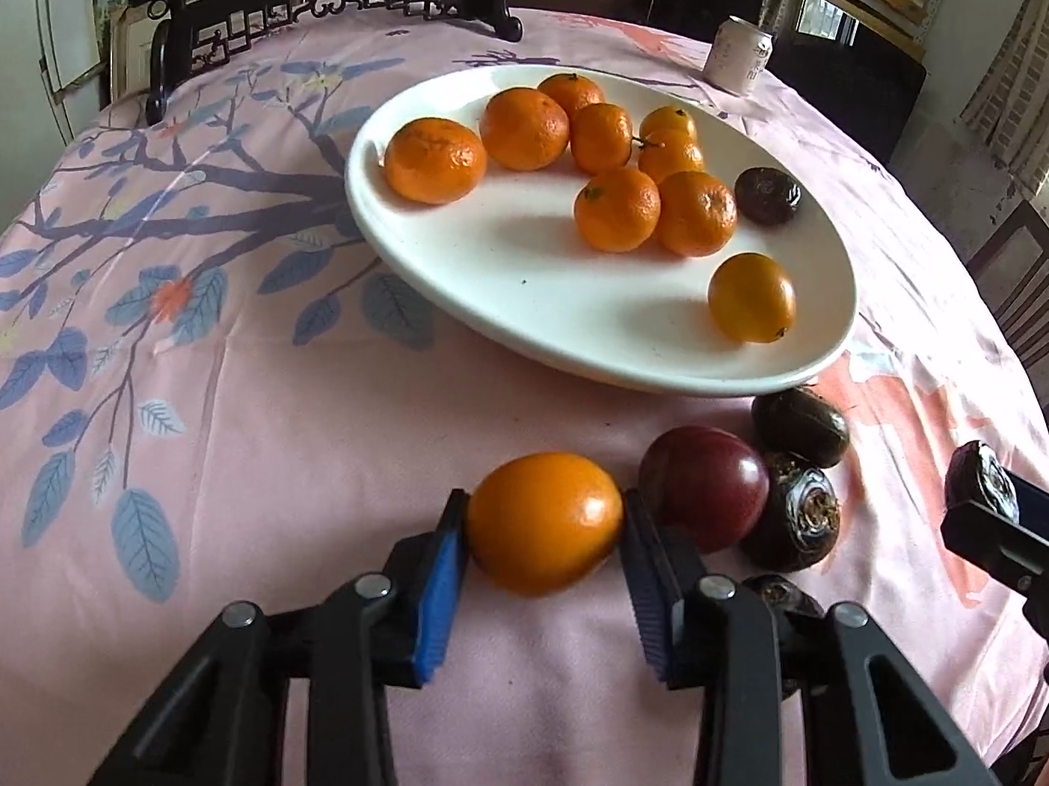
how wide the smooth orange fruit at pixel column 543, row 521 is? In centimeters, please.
3.9
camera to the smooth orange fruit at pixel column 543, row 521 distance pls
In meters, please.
0.099
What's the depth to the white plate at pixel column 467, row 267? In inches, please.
7.0
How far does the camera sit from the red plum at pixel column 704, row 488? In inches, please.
4.6
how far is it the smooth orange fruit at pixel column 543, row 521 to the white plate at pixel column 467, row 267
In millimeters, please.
113
